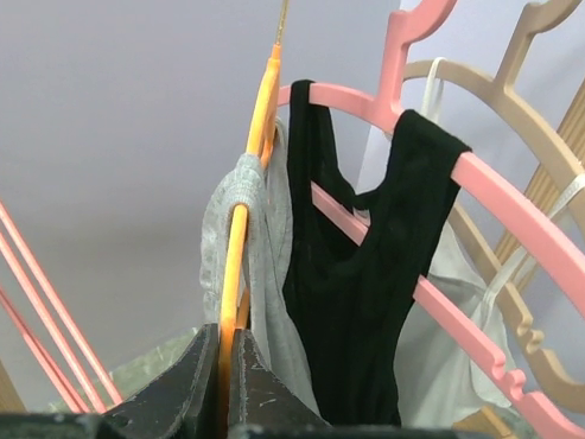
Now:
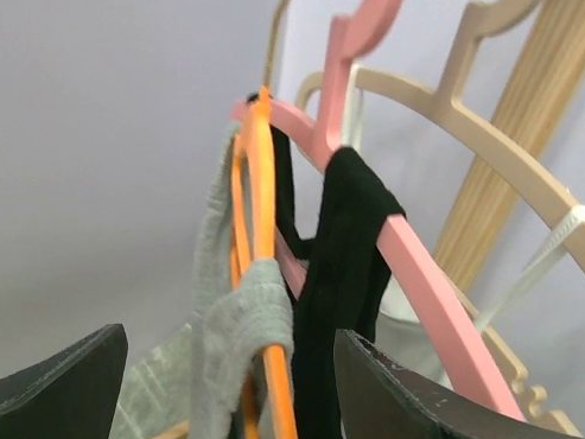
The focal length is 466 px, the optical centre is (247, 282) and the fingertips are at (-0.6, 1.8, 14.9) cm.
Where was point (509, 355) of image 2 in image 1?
[520, 304]
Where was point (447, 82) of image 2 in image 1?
[503, 72]
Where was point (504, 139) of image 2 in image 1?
[539, 120]
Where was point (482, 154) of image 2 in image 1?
[523, 135]
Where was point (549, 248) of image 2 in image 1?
[557, 209]
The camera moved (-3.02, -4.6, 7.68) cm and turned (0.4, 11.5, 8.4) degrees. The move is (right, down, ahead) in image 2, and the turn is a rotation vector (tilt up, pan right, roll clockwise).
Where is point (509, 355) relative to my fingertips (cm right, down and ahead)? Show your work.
Same point in image 1: (520, 304)
Lens distortion: small
With the camera's turn undone = (520, 304) rotated by (-0.4, -11.5, -8.4) degrees = (407, 275)
Disparity in x = 407 - 509 = -102 px
Pixels from centre = 407 - 247 = 160 px
Depth = (focal length * move right - pixels from centre * move ahead) / disparity = (466 * (-3.02) - 160 * 7.68) / (-102) = (-1407.32 - 1228.8) / (-102) = -2636.12 / (-102) = 25.8 cm
Right of the camera = (x - centre x) * depth / focal length = (509 - 247) * 25.8 / 466 = 14.5 cm
Down from the camera = (y - centre y) * depth / focal length = (355 - 282) * 25.8 / 466 = 4.0 cm
From the fingertips = (right, down, depth) - fingertips = (14.5, 4.0, 25.8) - (-0.6, 1.8, 14.9) = (15.1, 2.2, 10.9) cm
Would the fingertips close on that exact spot? no
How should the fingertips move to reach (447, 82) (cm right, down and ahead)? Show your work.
Same point in image 1: (503, 72)
Lens distortion: small
With the camera's turn undone = (503, 72) rotated by (-0.4, -11.5, -8.4) degrees = (362, 66)
Disparity in x = 362 - 447 = -85 px
Pixels from centre = 362 - 247 = 115 px
Depth = (focal length * move right - pixels from centre * move ahead) / disparity = (466 * (-3.02) - 115 * 7.68) / (-85) = (-1407.32 - 883.2) / (-85) = -2290.52 / (-85) = 26.9 cm
Right of the camera ~ 11.7 cm
Down from the camera ~ -11.7 cm
From the fingertips = (right, down, depth) - fingertips = (11.7, -11.7, 26.9) - (-0.6, 1.8, 14.9) = (12.3, -13.5, 12.0) cm
Would the fingertips close on that exact spot? no
